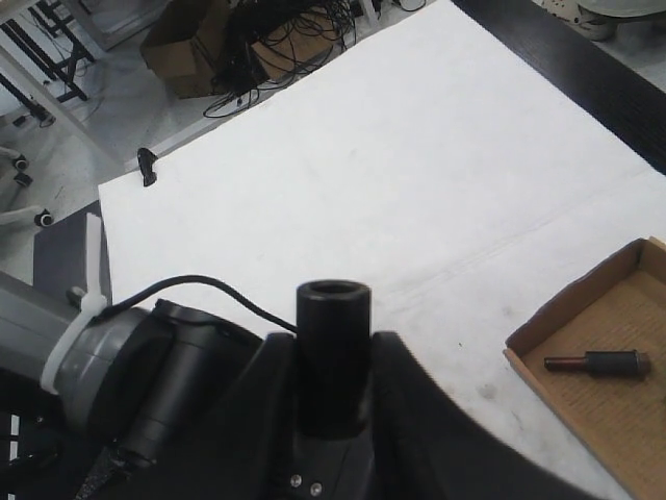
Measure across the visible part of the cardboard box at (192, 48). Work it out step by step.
Physical size: about 31.0 cm
Edge pixels: (141, 48), (223, 48)
Apparent size = 223 - 141 = 82 px
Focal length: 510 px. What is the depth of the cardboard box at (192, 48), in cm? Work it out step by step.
Depth = focal length * physical size / apparent size = 510 * 31.0 / 82 = 192.8 cm
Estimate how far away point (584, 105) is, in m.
0.564
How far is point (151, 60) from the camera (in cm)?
202.5
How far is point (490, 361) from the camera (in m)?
0.447
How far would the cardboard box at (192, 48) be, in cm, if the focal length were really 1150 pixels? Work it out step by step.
Depth = focal length * physical size / apparent size = 1150 * 31.0 / 82 = 434.8 cm
